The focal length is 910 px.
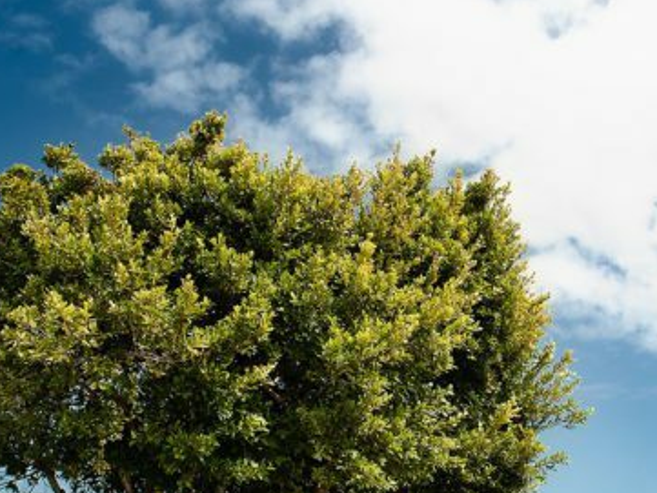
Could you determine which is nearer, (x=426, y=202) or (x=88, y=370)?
(x=88, y=370)

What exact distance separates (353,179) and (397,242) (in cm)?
157

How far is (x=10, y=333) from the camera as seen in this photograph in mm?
15439

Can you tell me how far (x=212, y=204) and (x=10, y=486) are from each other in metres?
6.47

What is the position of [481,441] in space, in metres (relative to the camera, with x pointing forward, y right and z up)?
(17.10, 2.91, -3.74)

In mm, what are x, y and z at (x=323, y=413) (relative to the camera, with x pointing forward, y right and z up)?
(15347, -55, -2794)

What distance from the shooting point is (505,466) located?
1899cm

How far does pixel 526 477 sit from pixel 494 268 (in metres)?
4.73

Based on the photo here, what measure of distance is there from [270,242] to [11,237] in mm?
4911

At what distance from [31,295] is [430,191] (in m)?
8.29

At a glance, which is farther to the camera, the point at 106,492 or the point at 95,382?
the point at 106,492

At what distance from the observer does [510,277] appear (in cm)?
1995

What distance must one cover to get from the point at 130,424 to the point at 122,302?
6.89 feet

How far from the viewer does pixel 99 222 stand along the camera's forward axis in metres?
17.2

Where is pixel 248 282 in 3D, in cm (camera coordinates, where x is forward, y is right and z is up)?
(1654, -131, -67)

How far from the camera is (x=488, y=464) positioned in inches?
713

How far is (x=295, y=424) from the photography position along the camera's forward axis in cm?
1570

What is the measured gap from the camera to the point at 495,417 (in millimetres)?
17604

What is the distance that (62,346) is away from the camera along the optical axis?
1483 centimetres

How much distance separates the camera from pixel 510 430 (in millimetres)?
17991
